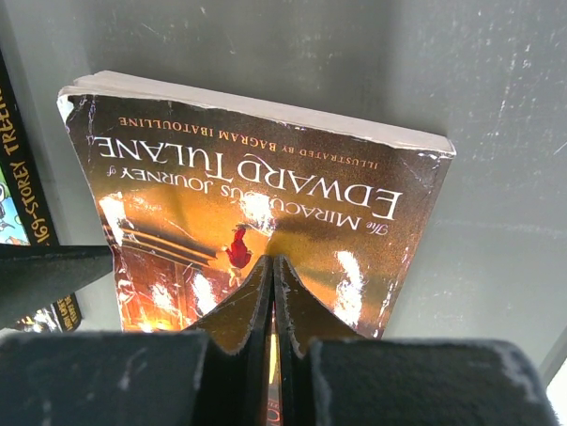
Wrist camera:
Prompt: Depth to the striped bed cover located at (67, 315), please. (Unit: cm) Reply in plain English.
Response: I can't answer that: there isn't a striped bed cover in the photo.

Prompt: Give the pixel coordinates of any cover.
Response: (293, 185)

